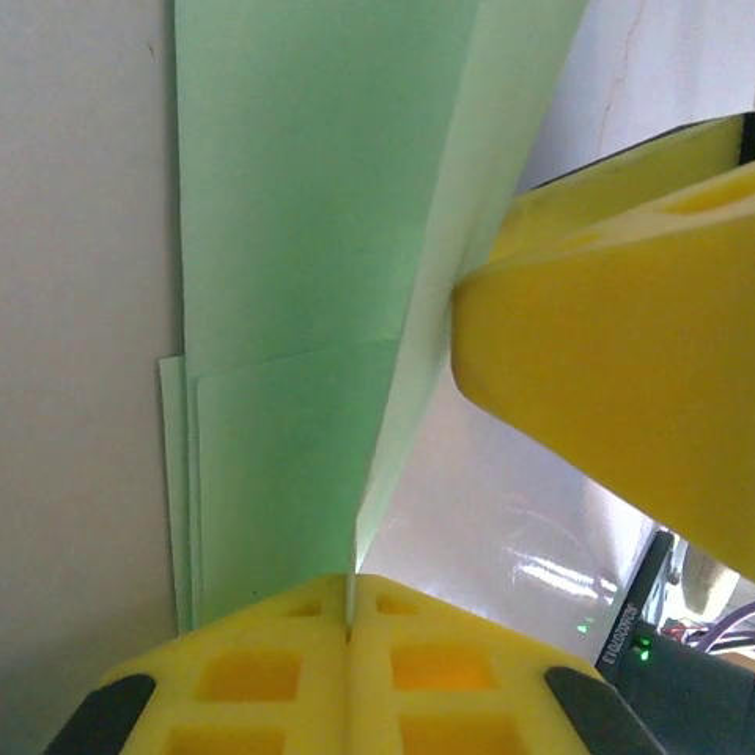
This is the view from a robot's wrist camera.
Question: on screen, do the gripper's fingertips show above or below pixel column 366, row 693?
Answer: above

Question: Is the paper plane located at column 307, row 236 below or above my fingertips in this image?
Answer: above

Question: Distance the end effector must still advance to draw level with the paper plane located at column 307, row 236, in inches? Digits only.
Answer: 1.0

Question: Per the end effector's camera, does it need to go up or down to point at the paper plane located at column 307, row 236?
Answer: up

